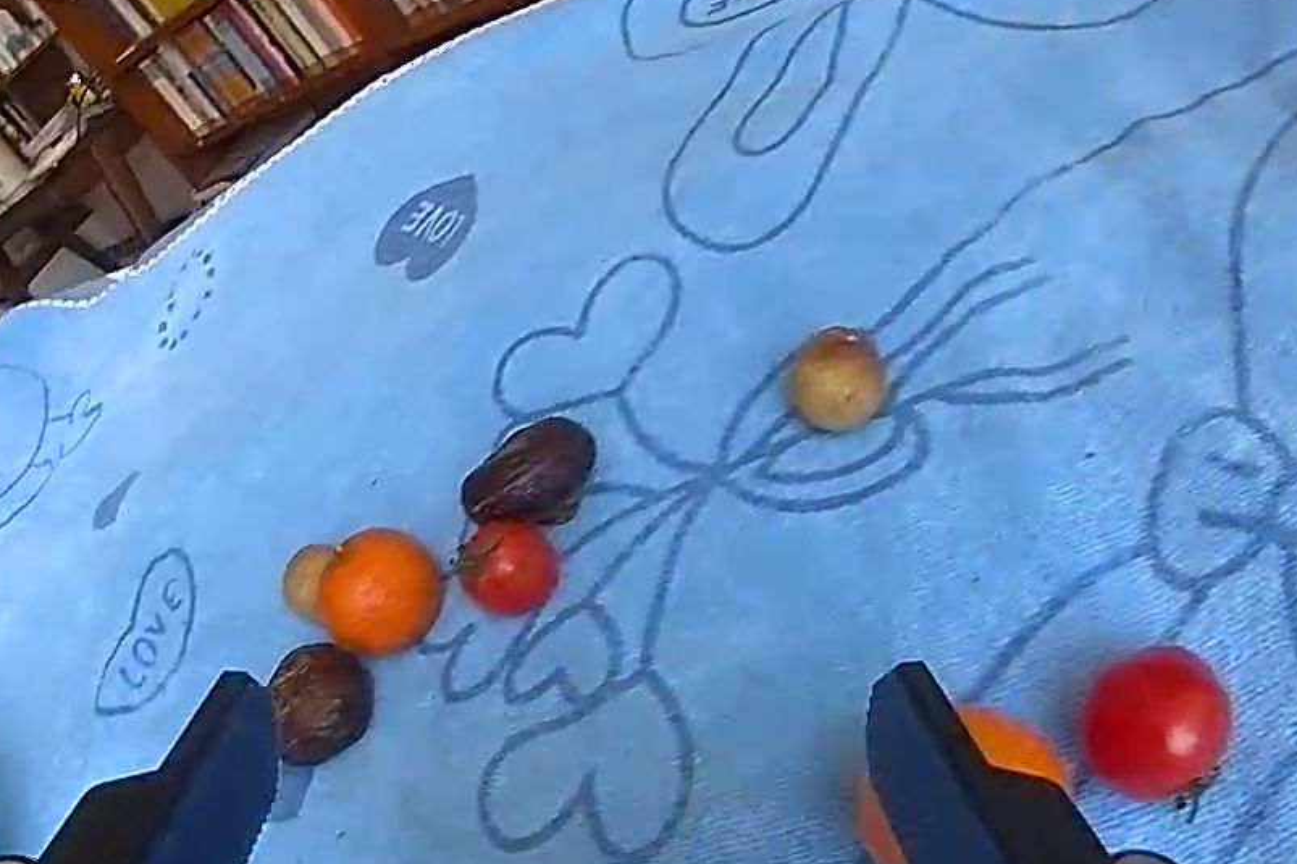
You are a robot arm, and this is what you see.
Question: If you cropped rows off the bottom of the photo one at a time, which of the tan round fruit at (306, 577) or the lone tan fruit at (835, 381) would disappear first?
Answer: The tan round fruit

Question: Sliding the tan round fruit at (306, 577) straight sideways out of the frame, which way is the shorter trip, left or right?
Answer: Left

Question: For someone opposite the camera, to bring the lone tan fruit at (835, 381) closer to the cherry tomato at (1154, 722), should I say move it to your right or left?
Answer: Left

Question: Which arrow key, right or left, moves a cursor on this image from the cherry tomato at (1154, 722) toward the lone tan fruit at (835, 381)?
Answer: Left

Question: Rotating the image by a half turn, which half holds the tan round fruit at (306, 577), left or right?
Answer: Right

Question: Moving the tan round fruit at (306, 577) and the cherry tomato at (1154, 722) only sideways so that one eclipses the other as seen from the camera, which does the eclipsing, the cherry tomato at (1154, 722) or the tan round fruit at (306, 577)?
Answer: The cherry tomato

